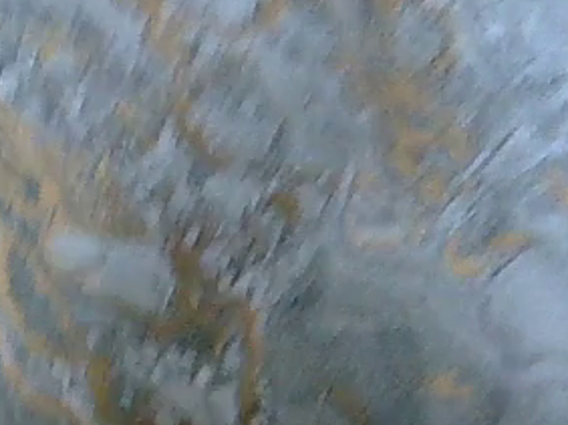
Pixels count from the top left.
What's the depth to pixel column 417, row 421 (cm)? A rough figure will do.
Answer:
10
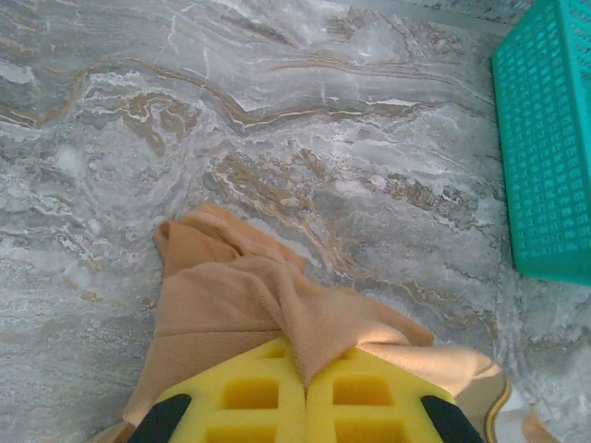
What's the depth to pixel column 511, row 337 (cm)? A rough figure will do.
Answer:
37
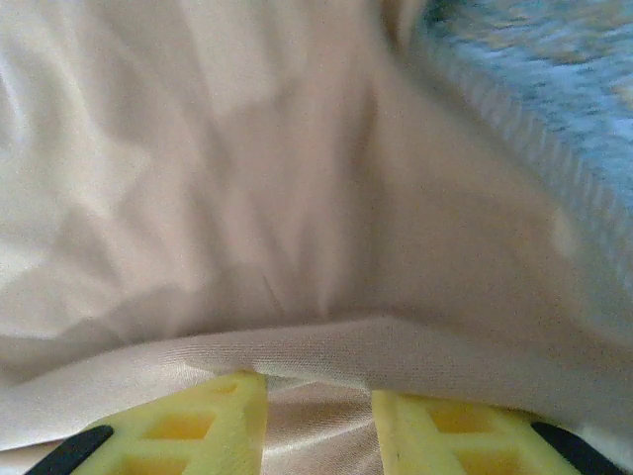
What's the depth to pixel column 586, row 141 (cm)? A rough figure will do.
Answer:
7
